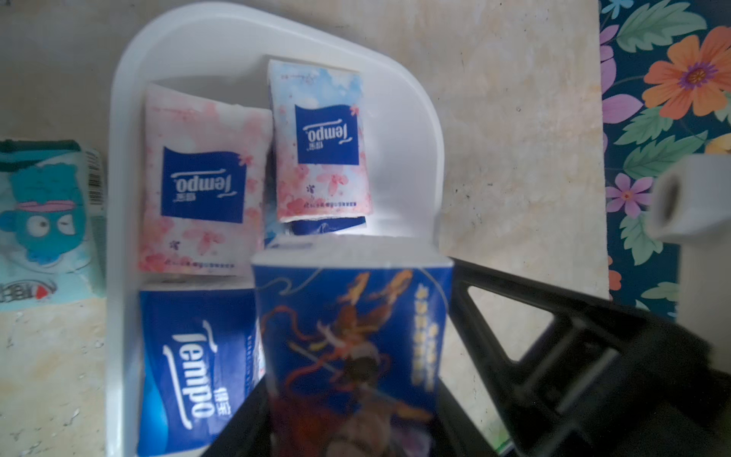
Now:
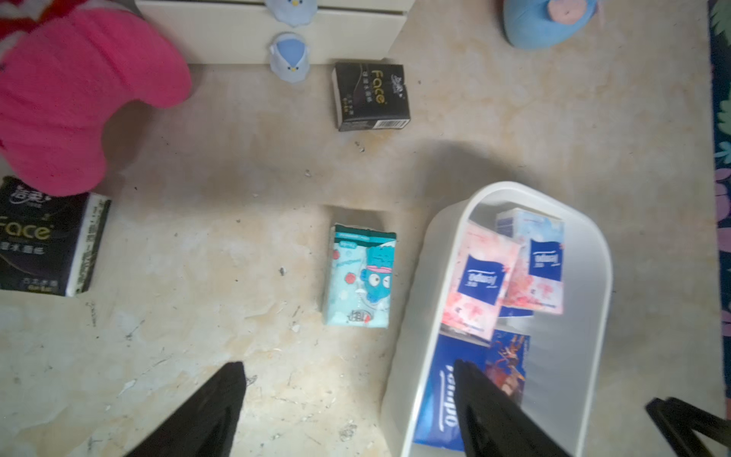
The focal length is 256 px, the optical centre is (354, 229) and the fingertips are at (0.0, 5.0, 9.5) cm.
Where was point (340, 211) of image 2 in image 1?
out of view
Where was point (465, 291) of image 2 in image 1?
[176, 212]
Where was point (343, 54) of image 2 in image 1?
out of view
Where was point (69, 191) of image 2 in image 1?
out of view
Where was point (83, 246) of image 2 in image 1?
out of view
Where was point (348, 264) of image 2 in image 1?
out of view
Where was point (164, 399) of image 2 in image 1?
out of view
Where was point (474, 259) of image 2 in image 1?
[177, 155]
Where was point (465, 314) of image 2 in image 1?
[191, 248]
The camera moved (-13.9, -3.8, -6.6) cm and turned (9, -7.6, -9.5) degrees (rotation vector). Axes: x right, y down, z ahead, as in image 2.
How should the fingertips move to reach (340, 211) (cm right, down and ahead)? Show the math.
In image 1: out of view, so can't triangulate
Depth ≈ 22.7 cm
Right of the camera = (x - centre x) * depth / focal length = (340 - 354) * 22.7 / 256 = -1.2 cm
Down from the camera = (y - centre y) * depth / focal length = (211 - 229) * 22.7 / 256 = -1.6 cm
Offset = (right, down, depth) - fingertips = (-1.2, -1.6, 22.7) - (0.0, 5.0, 9.5) = (-1.2, -6.6, 13.2) cm
Is that point where the fingertips would close? no
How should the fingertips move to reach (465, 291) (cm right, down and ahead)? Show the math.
In image 1: (176, 212)
Lens distortion: small
With the camera's turn undone = (176, 212) rotated by (-9, 7.6, 9.5) degrees = (225, 228)
Parallax in x = 225 - 465 = -240 px
Pixels from centre = 225 - 354 = -129 px
Depth = (focal length * move right - pixels from centre * move ahead) / parallax = (256 * (-13.9) - (-129) * (-6.6)) / (-240) = (-3558.4 - 851.4) / (-240) = -4409.8 / (-240) = 18.4 cm
Right of the camera ≈ 8.0 cm
Down from the camera ≈ 4.2 cm
Offset = (right, down, depth) - fingertips = (8.0, 4.2, 18.4) - (0.0, 5.0, 9.5) = (8.0, -0.8, 8.9) cm
Is that point where the fingertips would close? no
